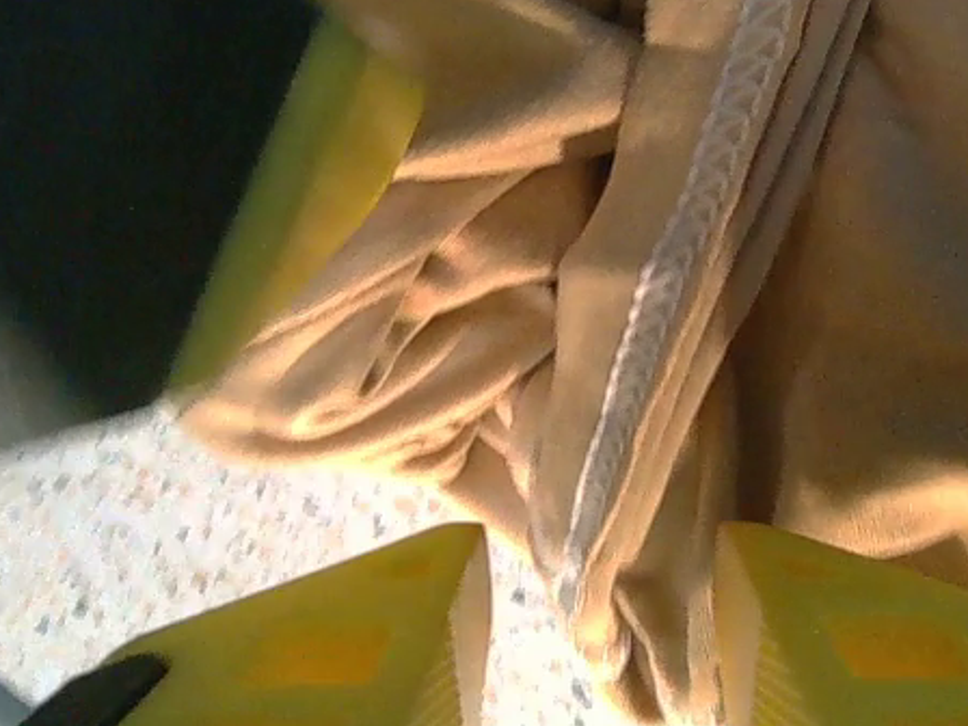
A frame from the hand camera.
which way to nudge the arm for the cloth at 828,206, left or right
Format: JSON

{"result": "right"}

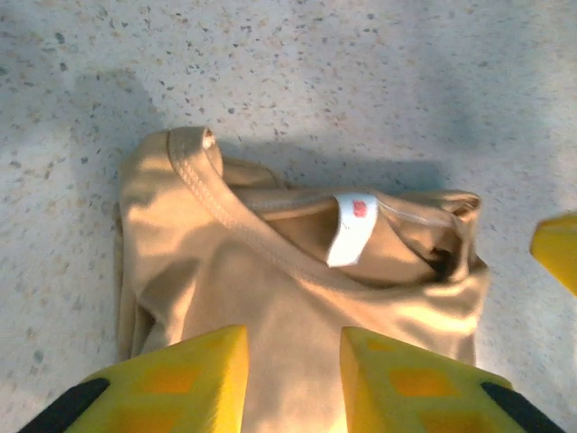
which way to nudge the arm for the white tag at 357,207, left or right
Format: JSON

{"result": "right"}

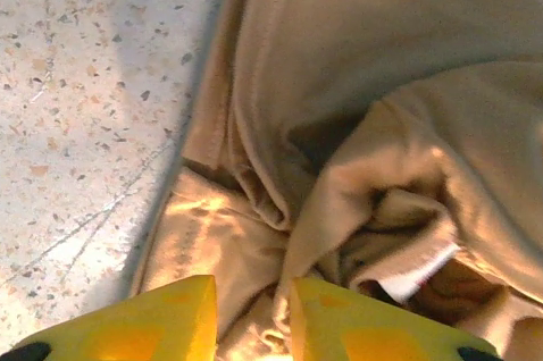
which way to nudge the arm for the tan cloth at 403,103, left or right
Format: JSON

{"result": "right"}

